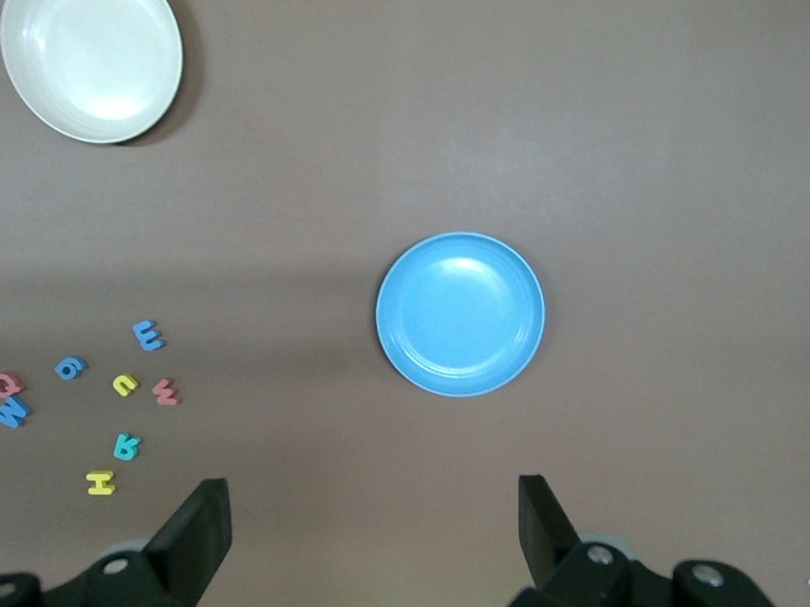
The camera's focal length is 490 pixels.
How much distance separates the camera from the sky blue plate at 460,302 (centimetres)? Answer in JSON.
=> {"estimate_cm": 59.3}
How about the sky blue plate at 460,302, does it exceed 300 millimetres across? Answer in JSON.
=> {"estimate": false}
